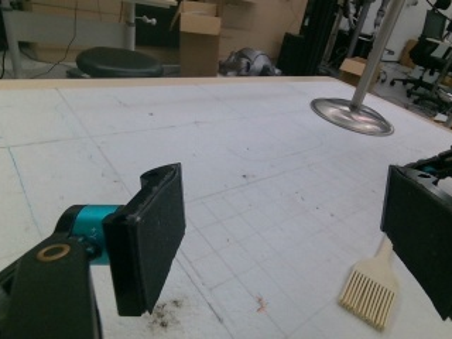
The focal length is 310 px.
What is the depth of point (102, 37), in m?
1.807
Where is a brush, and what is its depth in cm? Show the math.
Pixel: (369, 293)
Endpoints: (352, 269), (397, 289)
Apparent size = sqrt((397 - 352)^2 + (289 - 269)^2) = 49 px
Physical size: about 3.4 cm
Depth = focal length * physical size / apparent size = 310 * 3.4 / 49 = 21.5 cm
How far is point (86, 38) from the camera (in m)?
1.773
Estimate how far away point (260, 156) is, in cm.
34.3
